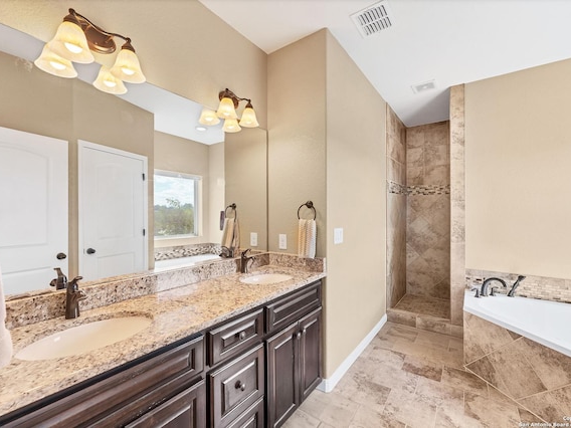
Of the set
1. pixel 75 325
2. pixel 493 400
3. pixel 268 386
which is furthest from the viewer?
pixel 493 400

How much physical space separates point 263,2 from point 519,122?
265 cm

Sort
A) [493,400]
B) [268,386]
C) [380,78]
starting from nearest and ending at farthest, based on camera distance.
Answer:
[268,386]
[493,400]
[380,78]

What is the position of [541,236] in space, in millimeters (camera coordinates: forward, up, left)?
(2550, -212, -2421)

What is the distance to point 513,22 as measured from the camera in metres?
1.99

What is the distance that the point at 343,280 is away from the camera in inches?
90.9

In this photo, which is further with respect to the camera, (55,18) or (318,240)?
(318,240)

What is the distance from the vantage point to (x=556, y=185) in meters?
2.50

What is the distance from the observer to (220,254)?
2.00m

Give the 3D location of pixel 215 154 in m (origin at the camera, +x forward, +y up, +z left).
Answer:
(1.96, 0.44, 0.52)

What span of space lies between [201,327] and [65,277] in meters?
0.65

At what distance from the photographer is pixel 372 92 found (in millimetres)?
2945

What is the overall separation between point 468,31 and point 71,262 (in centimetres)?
304

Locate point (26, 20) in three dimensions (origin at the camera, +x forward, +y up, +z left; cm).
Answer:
(111, 81, 108)

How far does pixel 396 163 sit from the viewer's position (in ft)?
12.2

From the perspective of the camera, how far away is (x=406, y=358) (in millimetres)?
2532

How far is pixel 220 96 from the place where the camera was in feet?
6.40

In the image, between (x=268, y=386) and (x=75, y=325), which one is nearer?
(x=75, y=325)

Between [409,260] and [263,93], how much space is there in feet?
10.9

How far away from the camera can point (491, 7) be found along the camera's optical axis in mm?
1842

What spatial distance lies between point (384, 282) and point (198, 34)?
124 inches

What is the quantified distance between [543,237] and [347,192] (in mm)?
1940

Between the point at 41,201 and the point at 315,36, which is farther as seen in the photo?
the point at 315,36
